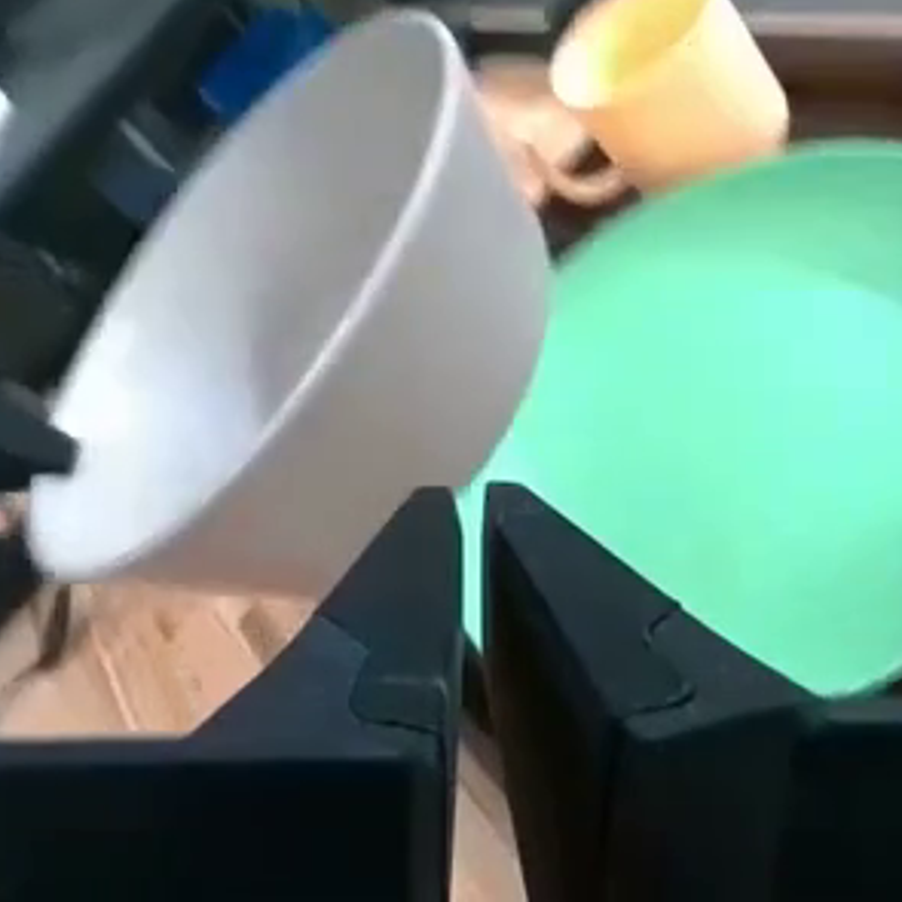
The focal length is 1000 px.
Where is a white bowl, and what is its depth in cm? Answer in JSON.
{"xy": [221, 365], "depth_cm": 32.0}
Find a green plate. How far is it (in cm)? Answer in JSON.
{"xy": [808, 423], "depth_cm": 37.2}
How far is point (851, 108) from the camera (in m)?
0.459
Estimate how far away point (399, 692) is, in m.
0.061
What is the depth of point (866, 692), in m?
0.275
